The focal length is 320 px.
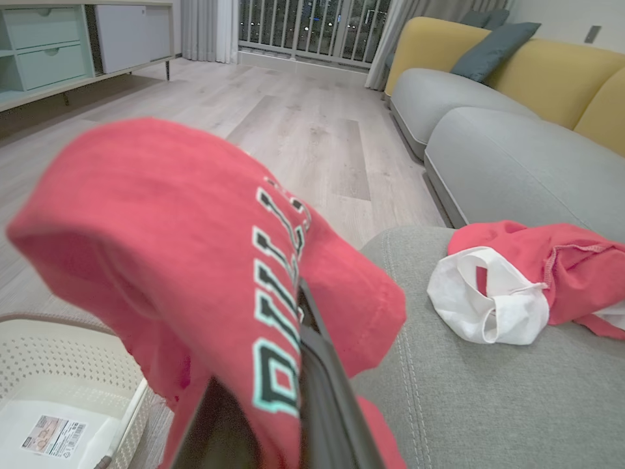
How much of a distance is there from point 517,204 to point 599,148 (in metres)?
0.584

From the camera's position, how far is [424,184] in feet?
5.509

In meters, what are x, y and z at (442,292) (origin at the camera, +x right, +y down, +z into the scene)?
(0.137, 0.062, 0.362)

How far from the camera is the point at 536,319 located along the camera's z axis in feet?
1.064

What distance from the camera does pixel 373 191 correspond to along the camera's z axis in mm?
1494

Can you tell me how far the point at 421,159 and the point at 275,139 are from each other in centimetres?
83.9

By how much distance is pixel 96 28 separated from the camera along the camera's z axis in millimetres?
1568

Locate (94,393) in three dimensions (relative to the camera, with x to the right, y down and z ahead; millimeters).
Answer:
(-386, 283, 532)

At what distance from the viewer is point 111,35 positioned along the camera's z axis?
1.679m

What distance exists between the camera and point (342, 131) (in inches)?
86.73

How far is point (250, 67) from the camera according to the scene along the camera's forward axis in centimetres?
372.0

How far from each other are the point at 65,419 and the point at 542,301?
696mm

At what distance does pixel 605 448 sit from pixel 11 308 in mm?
969

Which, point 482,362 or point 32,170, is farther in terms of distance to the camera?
point 32,170

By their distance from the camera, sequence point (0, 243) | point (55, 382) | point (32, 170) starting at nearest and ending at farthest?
point (55, 382) → point (0, 243) → point (32, 170)

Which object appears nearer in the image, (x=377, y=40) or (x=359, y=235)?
(x=359, y=235)

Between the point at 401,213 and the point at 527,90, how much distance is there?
1.384 metres

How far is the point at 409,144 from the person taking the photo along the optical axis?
205.6 cm

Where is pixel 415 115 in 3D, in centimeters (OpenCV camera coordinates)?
(59.6, -69.4, 197.4)

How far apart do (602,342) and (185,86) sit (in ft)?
9.361

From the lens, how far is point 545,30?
2.694 meters

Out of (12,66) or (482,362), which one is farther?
(12,66)

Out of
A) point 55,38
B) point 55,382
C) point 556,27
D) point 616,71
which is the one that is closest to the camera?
point 55,382
